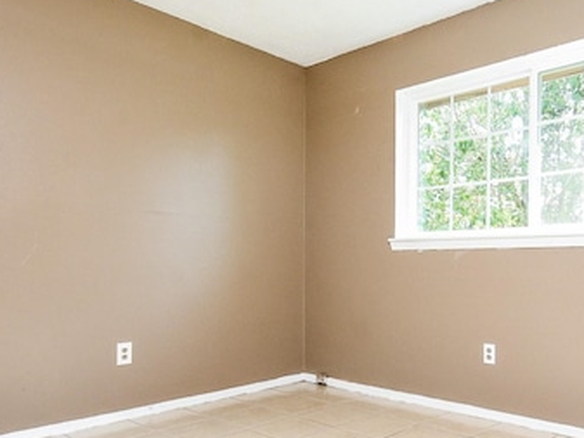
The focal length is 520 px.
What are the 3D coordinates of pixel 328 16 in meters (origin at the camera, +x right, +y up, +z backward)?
(0.23, 1.19, -3.20)

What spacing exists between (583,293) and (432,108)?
1.52 meters

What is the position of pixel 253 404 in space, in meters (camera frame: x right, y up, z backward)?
(-0.23, -1.16, -3.19)

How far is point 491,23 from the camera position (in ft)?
9.49

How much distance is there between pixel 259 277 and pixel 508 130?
6.10 feet

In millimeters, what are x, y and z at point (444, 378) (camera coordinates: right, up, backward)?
(911, -949, -2933)

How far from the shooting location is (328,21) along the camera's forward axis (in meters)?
3.27

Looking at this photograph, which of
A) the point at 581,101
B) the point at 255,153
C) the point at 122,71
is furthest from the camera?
the point at 255,153

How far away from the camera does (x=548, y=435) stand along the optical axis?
2.38m

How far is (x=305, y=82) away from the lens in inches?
158

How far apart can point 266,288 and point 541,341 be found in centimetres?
185

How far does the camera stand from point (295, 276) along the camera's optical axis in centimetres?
382

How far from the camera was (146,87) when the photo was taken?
3.16m

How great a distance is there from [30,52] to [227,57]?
3.87 feet

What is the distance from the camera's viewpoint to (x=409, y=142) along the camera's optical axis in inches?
132

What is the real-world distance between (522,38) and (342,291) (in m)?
1.91

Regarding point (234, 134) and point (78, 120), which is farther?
point (234, 134)

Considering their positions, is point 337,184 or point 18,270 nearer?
point 18,270

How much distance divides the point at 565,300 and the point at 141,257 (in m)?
2.31

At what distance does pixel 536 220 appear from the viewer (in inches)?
104

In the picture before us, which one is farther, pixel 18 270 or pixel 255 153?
pixel 255 153

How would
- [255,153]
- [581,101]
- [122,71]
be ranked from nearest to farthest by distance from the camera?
[581,101]
[122,71]
[255,153]

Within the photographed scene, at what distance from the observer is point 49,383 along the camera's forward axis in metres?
2.69
